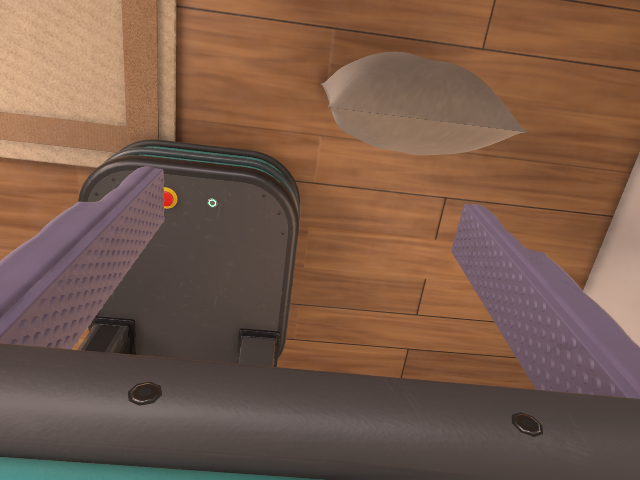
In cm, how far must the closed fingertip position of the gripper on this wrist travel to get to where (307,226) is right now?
113.9

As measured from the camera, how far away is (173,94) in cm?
116.8

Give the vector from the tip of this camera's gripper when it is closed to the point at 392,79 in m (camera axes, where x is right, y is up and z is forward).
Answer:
(0.138, 0.286, 0.674)

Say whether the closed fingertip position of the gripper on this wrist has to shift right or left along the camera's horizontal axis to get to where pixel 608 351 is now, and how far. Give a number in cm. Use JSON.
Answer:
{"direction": "right", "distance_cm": 7.2}

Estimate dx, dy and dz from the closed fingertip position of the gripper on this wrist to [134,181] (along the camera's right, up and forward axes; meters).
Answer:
(-0.067, 0.010, -0.029)

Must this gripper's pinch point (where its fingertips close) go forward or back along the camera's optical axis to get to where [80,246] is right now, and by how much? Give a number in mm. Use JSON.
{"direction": "back", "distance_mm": 78}

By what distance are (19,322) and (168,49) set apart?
1167 millimetres

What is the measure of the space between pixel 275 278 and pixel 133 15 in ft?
2.251

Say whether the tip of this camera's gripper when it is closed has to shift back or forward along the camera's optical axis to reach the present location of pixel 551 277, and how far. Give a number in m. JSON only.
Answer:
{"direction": "back", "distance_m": 0.060}

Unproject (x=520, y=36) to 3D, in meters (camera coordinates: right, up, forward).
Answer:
(0.491, 0.498, 1.160)

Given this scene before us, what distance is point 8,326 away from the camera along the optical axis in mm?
96

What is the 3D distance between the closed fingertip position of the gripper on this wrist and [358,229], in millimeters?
1154

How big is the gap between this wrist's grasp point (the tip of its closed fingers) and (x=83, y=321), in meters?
0.105

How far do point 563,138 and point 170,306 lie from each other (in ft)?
3.622

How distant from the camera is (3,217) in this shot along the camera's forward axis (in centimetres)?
130.1

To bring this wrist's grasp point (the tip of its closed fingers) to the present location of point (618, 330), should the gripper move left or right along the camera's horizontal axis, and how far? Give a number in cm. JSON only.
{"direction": "right", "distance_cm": 8.1}

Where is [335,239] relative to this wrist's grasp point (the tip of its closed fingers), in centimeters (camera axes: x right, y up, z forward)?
(4.7, -1.1, 115.8)

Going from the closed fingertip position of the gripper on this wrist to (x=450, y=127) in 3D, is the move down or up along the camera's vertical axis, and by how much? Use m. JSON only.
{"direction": "up", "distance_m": 0.195}

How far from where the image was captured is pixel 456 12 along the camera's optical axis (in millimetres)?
1132

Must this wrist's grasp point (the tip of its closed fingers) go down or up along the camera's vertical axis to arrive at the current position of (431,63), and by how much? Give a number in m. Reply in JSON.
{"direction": "up", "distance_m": 0.334}
